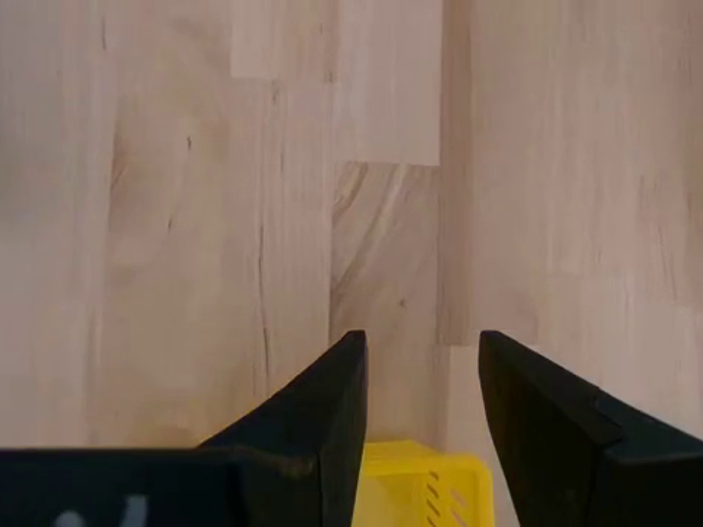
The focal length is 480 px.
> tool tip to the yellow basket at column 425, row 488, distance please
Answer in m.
0.11 m
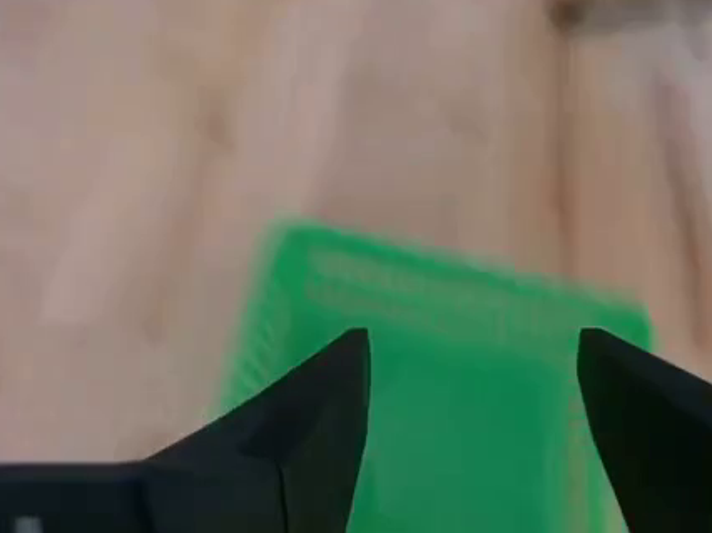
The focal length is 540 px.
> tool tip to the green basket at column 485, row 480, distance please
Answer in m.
0.14 m
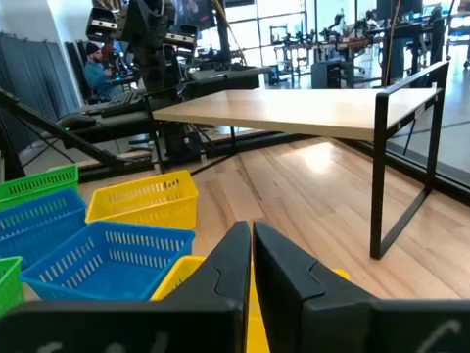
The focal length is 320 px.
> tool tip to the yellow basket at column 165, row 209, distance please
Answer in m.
0.32 m
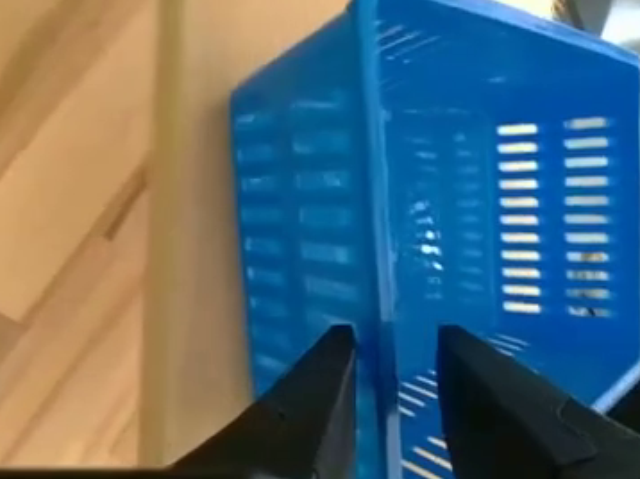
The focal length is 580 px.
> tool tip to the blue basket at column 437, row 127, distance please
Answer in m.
0.12 m
